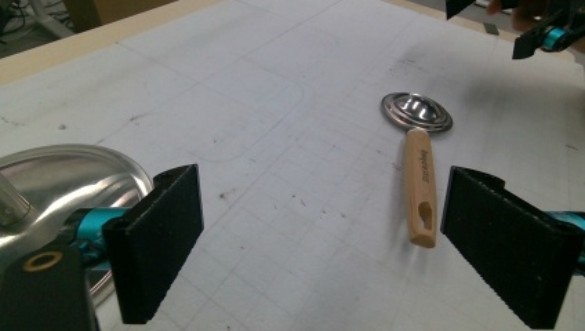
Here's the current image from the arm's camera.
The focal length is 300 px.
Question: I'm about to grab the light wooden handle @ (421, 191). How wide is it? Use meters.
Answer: Width-wise, the light wooden handle @ (421, 191) comes in at 0.021 m.

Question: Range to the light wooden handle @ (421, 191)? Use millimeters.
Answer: In this image, the depth of the light wooden handle @ (421, 191) is roughly 210 mm.

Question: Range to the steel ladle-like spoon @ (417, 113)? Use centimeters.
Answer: From where the picture was taken, the steel ladle-like spoon @ (417, 113) is about 30.4 cm away.

